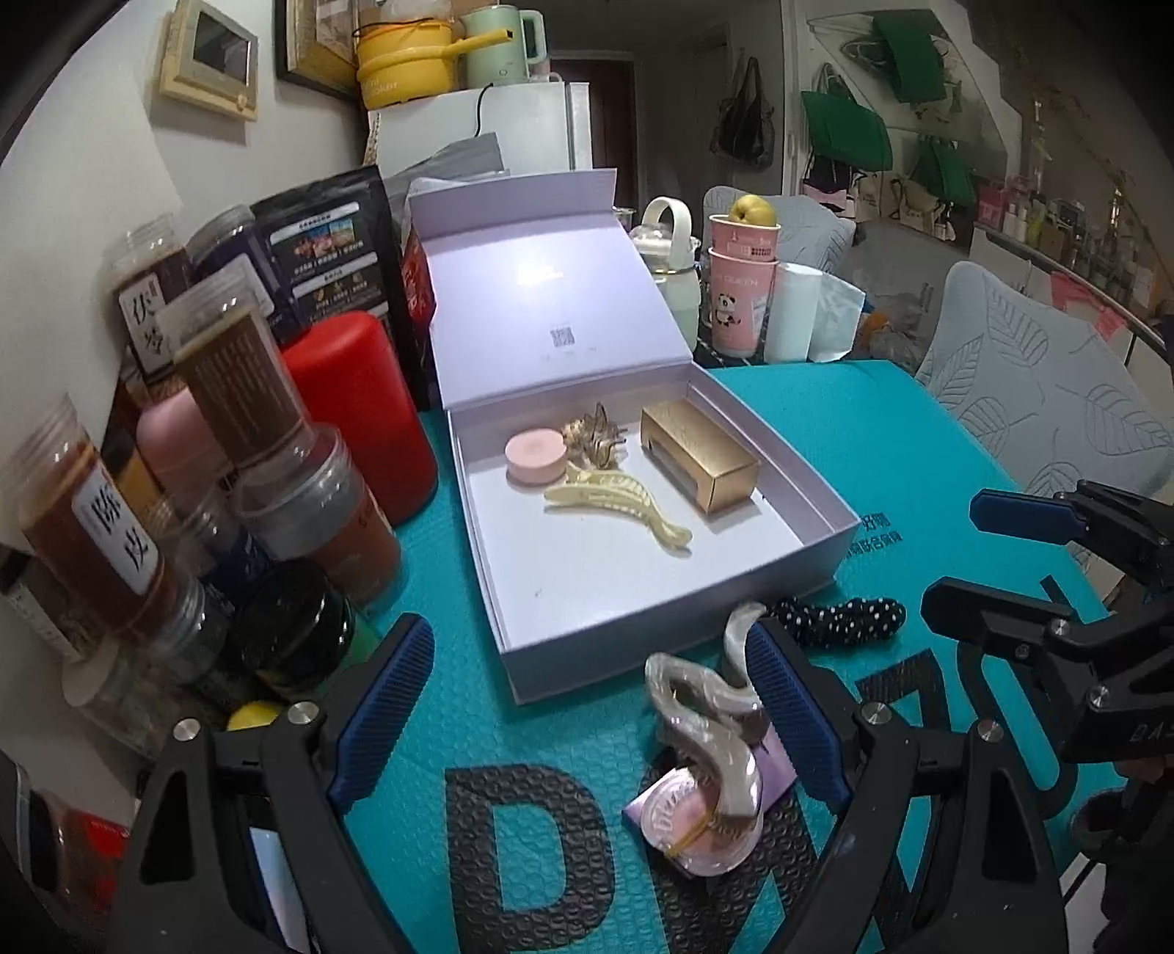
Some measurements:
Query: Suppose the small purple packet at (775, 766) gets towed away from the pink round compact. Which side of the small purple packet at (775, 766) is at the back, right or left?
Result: left
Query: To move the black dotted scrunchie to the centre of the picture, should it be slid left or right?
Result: left
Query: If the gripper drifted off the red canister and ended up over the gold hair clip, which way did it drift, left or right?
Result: right
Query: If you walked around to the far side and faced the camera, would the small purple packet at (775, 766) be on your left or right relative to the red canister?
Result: left
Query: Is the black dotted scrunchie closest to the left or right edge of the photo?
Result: right
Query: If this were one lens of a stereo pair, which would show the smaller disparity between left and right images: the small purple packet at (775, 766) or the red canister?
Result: the red canister
